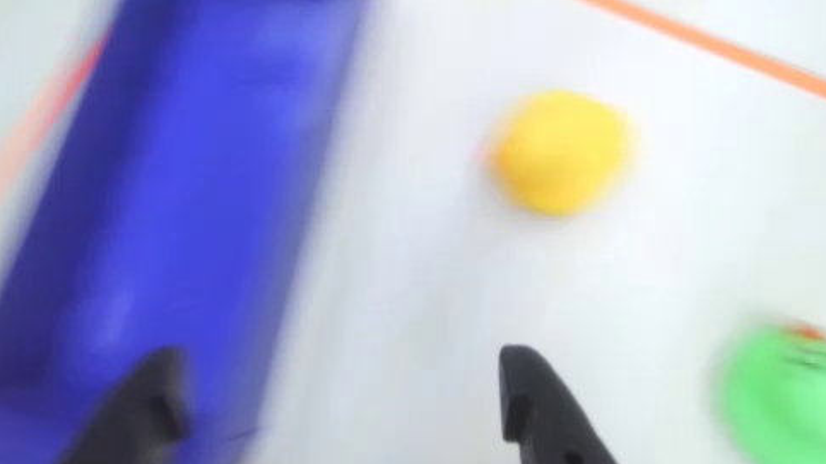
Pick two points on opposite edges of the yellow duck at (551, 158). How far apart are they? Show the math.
Physical size ≈ 6.1 cm
Edges: (513, 199), (603, 104)
Size in pixels = sqrt((603 - 513)^2 + (199 - 104)^2) = 131 px
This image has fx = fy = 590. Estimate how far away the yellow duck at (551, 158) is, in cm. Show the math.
Distance = focal length * physical size / size in pixels = 590 * 6.1 / 131 = 27.5 cm
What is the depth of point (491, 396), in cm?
24.6
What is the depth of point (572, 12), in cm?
31.9
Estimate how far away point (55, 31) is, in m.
0.390
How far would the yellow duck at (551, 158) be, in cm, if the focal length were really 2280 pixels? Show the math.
Distance = focal length * physical size / size in pixels = 2280 * 6.1 / 131 = 106.2 cm
